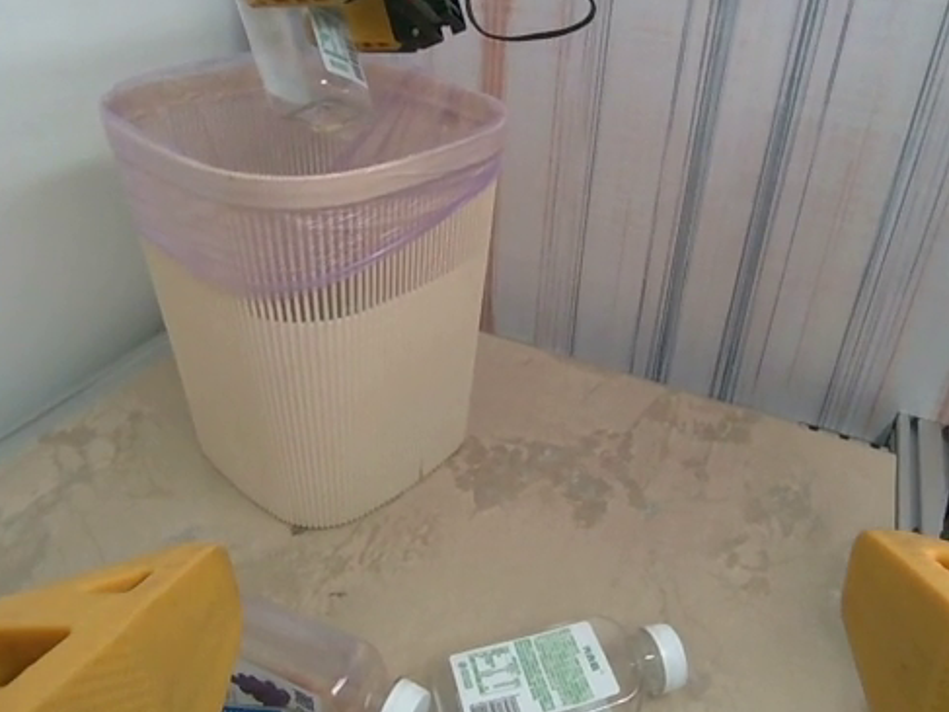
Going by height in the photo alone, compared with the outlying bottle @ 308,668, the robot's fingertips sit higher.
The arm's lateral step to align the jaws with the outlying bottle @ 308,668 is 126 millimetres to the left.
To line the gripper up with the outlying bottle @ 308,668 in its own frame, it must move 305 millimetres down.
